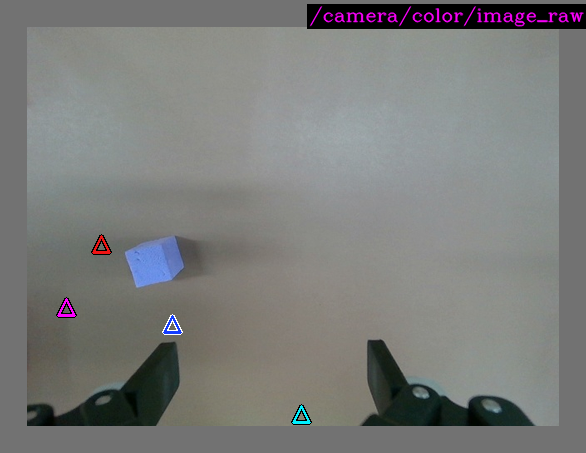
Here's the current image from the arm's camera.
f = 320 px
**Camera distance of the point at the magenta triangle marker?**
0.578 m

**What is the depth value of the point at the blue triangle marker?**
0.590 m

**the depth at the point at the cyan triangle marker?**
0.637 m

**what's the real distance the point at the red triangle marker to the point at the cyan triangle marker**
0.495 m

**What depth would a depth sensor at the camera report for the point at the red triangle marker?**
0.556 m

